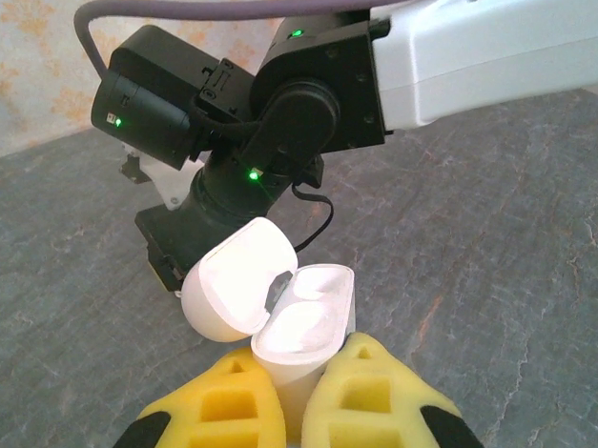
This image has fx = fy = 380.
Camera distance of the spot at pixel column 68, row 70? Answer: 0.520 metres
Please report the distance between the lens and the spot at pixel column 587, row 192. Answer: 0.474 metres
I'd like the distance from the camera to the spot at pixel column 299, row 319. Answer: 0.094 metres
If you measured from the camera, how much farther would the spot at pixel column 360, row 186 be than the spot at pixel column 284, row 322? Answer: 0.388 metres
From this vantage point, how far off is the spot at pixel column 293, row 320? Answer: 0.094 metres
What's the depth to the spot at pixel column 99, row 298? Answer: 0.367 metres
